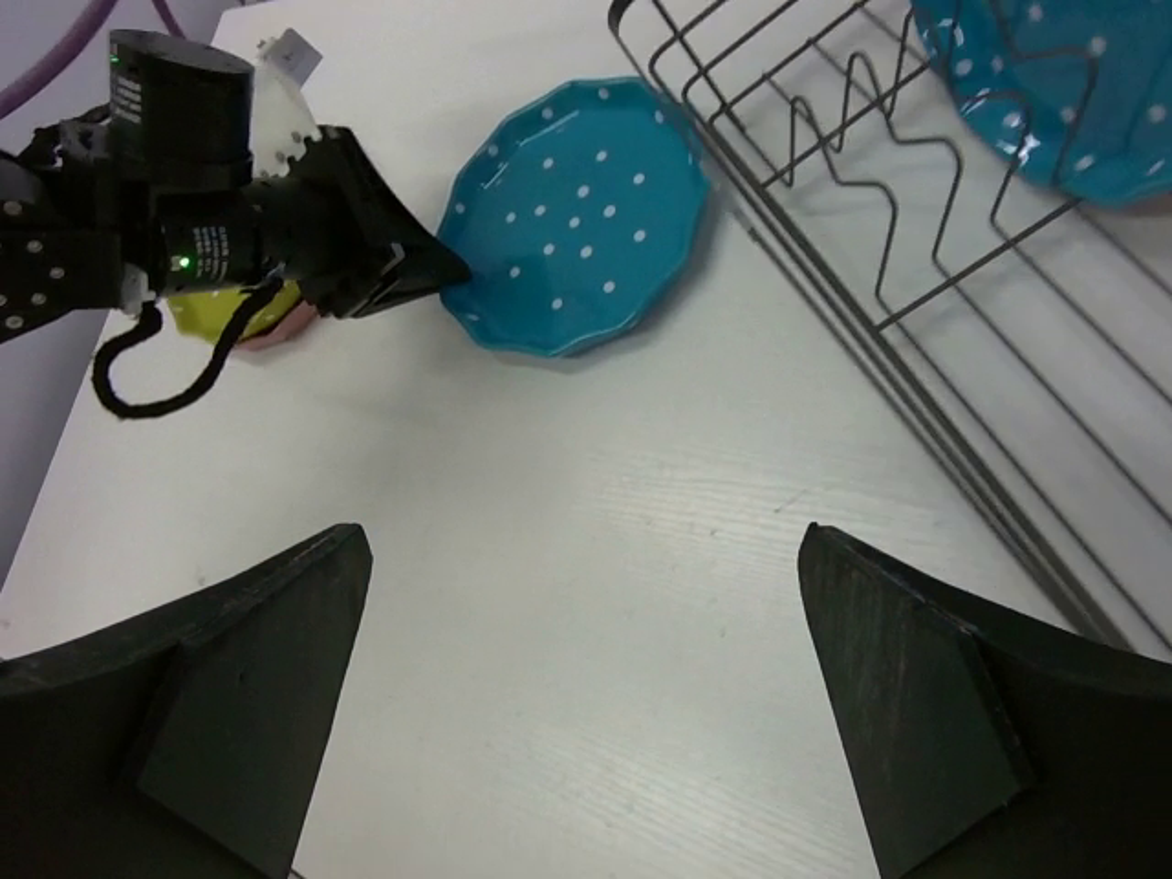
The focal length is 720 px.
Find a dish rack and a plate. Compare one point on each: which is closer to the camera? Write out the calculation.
Dish rack: at (1002, 306), depth ≈ 34.1 cm
Plate: at (572, 220), depth ≈ 46.7 cm
Depths: 34.1 < 46.7
Closer to the camera: dish rack
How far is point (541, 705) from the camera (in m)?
0.399
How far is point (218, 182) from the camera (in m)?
0.334
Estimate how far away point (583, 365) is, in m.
0.445
